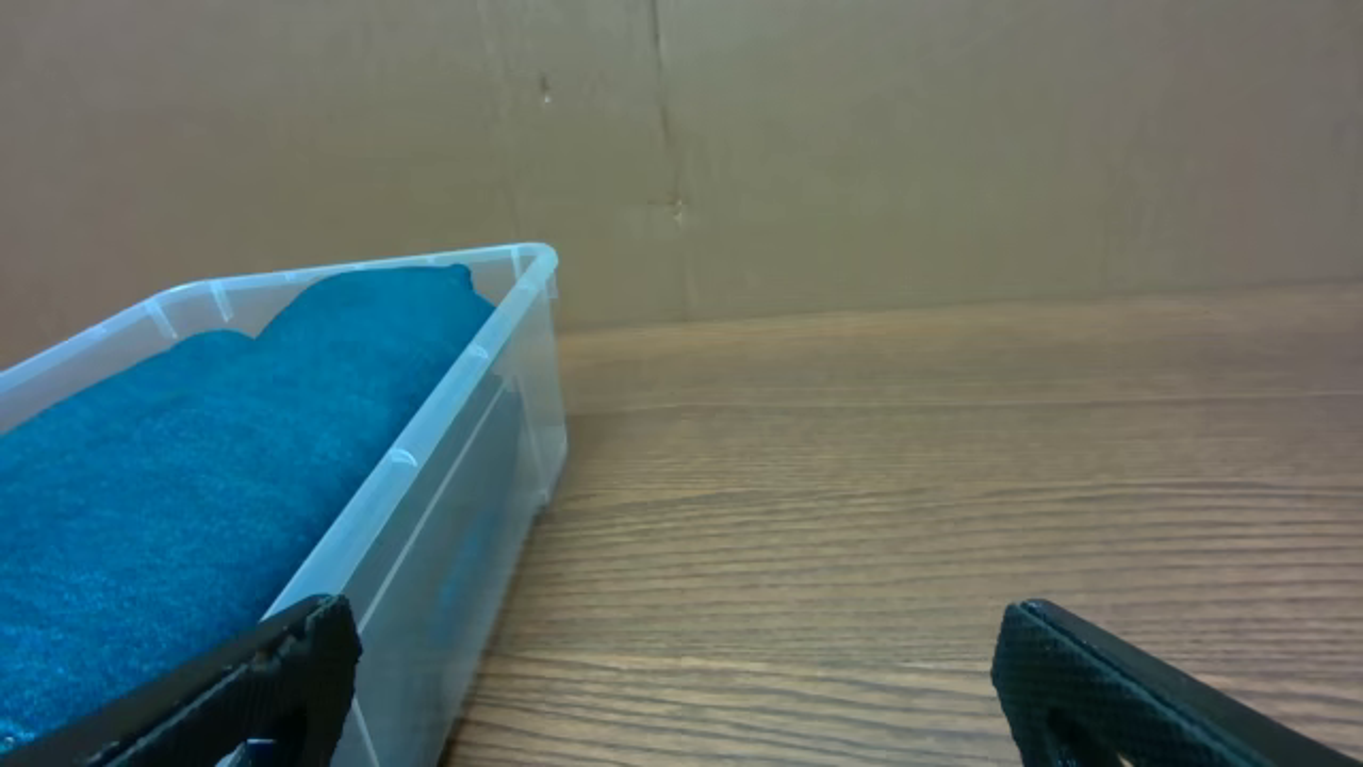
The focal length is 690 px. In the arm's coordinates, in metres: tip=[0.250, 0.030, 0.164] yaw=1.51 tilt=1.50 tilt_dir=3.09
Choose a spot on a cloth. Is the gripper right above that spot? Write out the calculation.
Cloth: at (162, 525)
Going straight down, the gripper lands: below the picture
Offset right in the picture ≈ -0.171 m
Offset up in the picture ≈ 0.101 m
Picture right, in the arm's axes = (cos(yaw), sin(yaw)) = (cos(1.51), sin(1.51)) = (0.061, 0.998)
Picture up, in the arm's axes = (-sin(yaw), cos(yaw)) = (-0.998, 0.061)
Move = offset right × picture right + offset up × picture up = -0.171 × (0.061, 0.998) + 0.101 × (-0.998, 0.061) = (-0.111, -0.164) m
New position = tip + move = (0.250, 0.030) + (-0.111, -0.164) = (0.139, -0.134) m
Distance to move = √((-0.111)² + (-0.164)²) = 0.198 m
Lined up (within 0.02 m)? 0.198 ≥ 0.02, so no
